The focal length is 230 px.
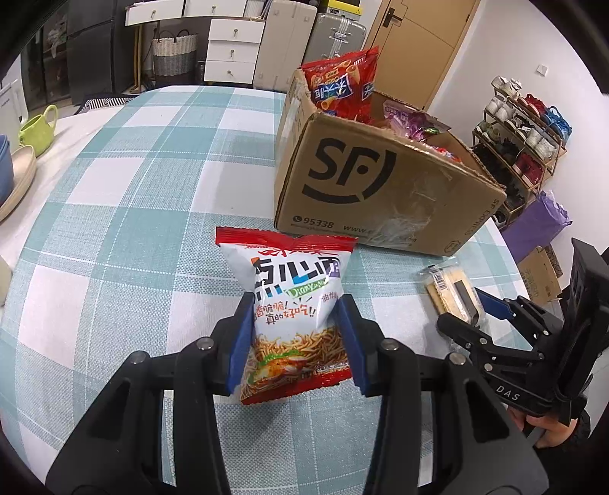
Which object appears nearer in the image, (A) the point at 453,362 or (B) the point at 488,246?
(A) the point at 453,362

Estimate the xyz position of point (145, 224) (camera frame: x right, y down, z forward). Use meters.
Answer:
(-0.162, -0.014, 0.206)

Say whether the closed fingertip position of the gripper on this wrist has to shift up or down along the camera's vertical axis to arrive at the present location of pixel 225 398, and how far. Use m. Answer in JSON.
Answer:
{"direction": "down", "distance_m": 0.085}

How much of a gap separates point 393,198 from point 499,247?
1.336 ft

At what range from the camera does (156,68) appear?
1343 mm

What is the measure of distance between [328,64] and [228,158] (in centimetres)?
18.0

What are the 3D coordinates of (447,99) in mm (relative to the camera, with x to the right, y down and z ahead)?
(2106, -1986, 2401)

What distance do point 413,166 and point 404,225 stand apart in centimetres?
7.5

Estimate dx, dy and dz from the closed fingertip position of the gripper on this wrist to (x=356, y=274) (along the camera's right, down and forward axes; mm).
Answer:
(60, 3, 110)

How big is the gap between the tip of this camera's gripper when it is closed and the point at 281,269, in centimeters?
2.2

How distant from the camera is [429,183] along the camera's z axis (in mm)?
181

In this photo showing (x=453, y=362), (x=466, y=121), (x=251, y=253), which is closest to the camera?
(x=453, y=362)

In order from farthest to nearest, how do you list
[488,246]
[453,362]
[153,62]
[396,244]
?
[153,62] > [488,246] > [396,244] > [453,362]

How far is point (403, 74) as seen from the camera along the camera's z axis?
230.6 centimetres

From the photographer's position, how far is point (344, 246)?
135mm

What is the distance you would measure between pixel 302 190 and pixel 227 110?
0.322 m

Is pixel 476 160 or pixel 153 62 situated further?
pixel 153 62

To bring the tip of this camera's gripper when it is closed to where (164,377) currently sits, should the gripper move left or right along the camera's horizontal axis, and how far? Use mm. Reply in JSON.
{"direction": "left", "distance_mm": 46}

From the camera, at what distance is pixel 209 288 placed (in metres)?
0.190

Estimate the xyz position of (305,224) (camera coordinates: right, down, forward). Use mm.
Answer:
(5, -13, 226)

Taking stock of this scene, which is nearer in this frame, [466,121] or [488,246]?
[488,246]

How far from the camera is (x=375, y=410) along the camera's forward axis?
0.156 meters

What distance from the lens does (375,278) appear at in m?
0.243

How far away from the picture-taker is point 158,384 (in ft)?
0.191

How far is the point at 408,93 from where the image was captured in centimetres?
253.4

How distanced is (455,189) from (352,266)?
13.5 centimetres

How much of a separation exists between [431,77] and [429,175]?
3523 millimetres
